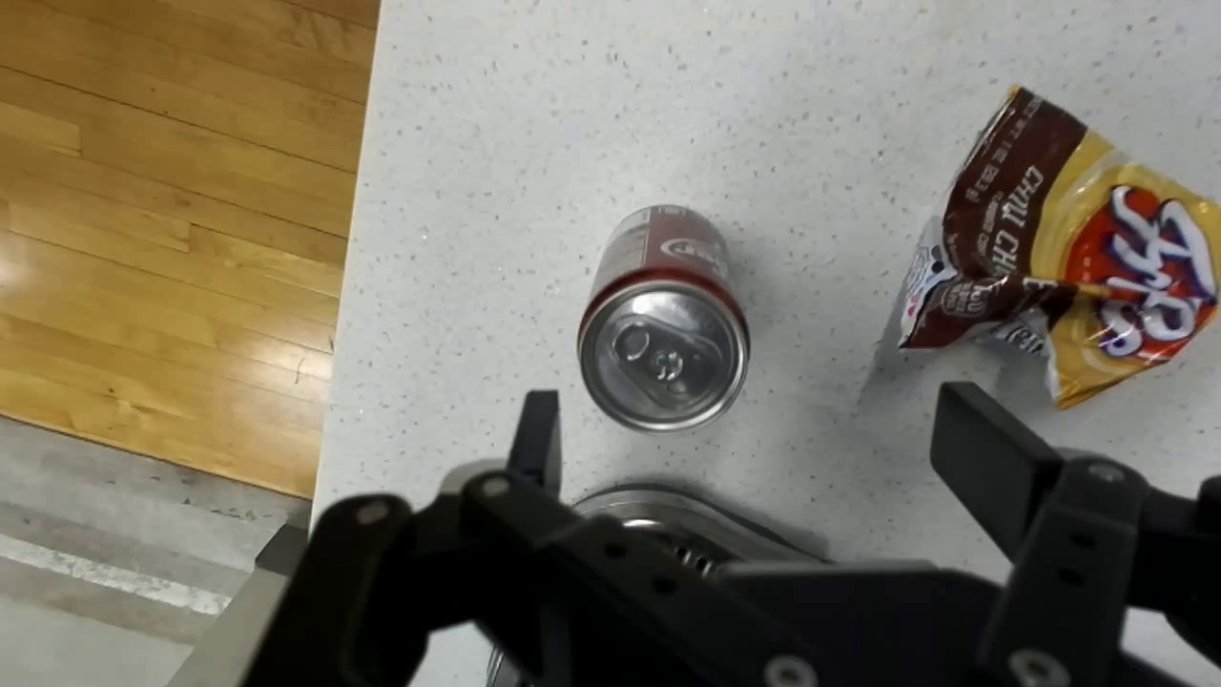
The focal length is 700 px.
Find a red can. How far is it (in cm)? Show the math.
Pixel: (663, 340)
Edge pixels: (582, 318), (744, 318)
Size in the image = 744 - 582 = 162 px
Real size: about 5.1 cm
Depth = focal length * real size / size in the image = 700 * 5.1 / 162 = 22.0 cm
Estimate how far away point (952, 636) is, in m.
0.08
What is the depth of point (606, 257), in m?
0.27
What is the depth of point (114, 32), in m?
1.11
